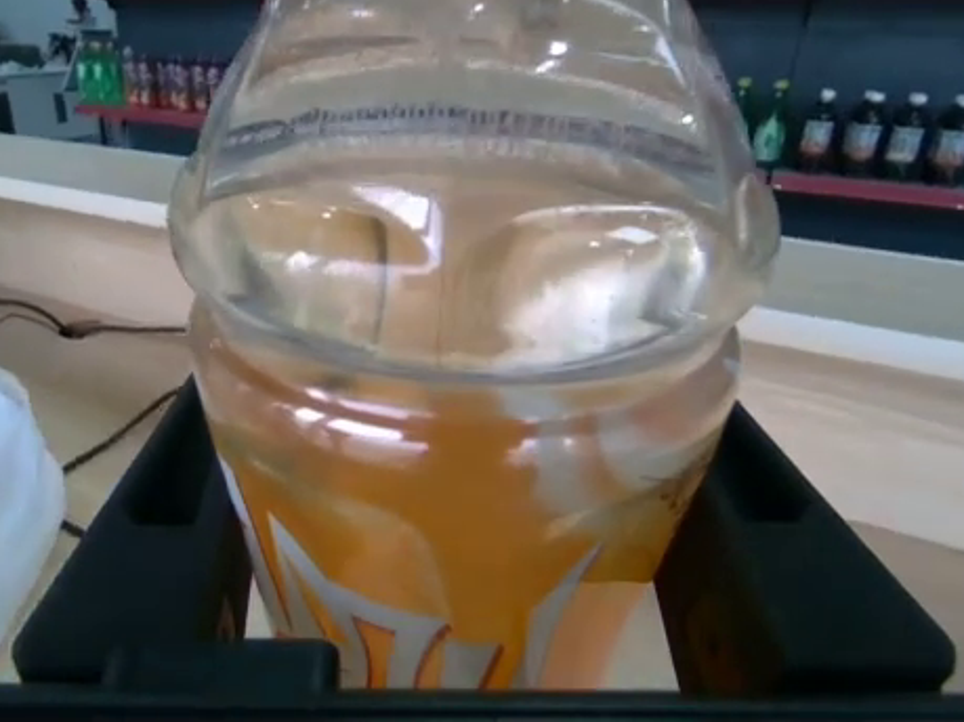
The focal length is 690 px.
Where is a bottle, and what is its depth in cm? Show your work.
Location: (902, 162)
Edge pixels: (899, 180), (914, 93)
Size in pixels = sqrt((914 - 899)**2 + (180 - 93)**2) = 88 px
Actual size ~ 20.0 cm
Depth = focal length * actual size / size in pixels = 690 * 20.0 / 88 = 156.8 cm
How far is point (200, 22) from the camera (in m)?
2.419
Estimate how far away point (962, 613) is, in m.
0.381
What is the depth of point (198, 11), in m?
2.403
